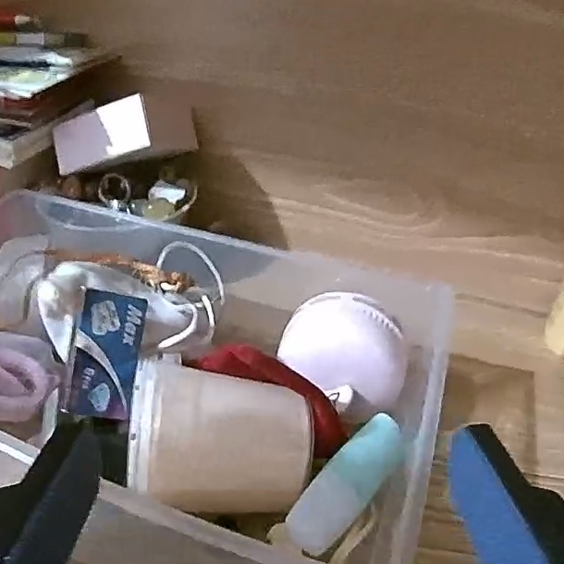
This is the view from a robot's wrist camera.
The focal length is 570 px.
> A person stands opposite the camera, facing it. Is 'reach left from the paper cup' the right advice for getting the small blue packet @ 103,363?
no
> Suppose the lens faces north horizontally: is the small blue packet @ 103,363 more to the west or east of the image centre?
west
